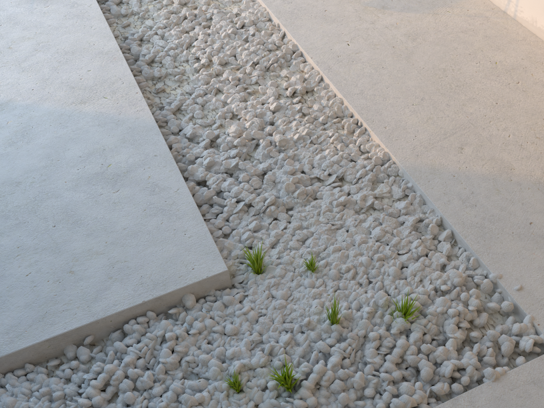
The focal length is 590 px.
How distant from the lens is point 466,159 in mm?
2395

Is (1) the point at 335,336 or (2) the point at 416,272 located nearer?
(1) the point at 335,336

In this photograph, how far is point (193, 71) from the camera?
9.86ft

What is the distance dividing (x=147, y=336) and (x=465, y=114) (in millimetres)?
1645

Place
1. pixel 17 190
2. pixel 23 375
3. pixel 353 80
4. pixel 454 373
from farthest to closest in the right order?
pixel 353 80, pixel 17 190, pixel 23 375, pixel 454 373

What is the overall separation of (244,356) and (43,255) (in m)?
0.82

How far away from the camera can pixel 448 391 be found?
68.6 inches

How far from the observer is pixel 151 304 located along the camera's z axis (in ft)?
6.48

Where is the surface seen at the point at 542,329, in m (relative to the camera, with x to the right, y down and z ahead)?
(0.87, 0.40, 1.85)

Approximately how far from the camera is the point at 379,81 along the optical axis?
278 centimetres

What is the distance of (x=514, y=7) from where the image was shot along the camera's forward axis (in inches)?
120

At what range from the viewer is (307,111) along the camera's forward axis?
2.72 meters

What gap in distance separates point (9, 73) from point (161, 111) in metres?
0.77

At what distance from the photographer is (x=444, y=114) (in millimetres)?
2593

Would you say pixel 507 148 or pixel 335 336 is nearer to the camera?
pixel 335 336

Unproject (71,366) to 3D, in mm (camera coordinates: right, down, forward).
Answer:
(-645, 523, 1886)

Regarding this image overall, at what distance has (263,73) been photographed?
9.72 feet

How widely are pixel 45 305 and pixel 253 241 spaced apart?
75 centimetres

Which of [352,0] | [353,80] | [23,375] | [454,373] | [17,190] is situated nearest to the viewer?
[454,373]

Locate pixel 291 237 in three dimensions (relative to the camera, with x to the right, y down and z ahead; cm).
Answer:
(7, 13, 220)

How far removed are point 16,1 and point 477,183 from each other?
2.66 meters

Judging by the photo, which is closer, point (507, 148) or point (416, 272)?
point (416, 272)

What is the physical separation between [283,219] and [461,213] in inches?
26.6
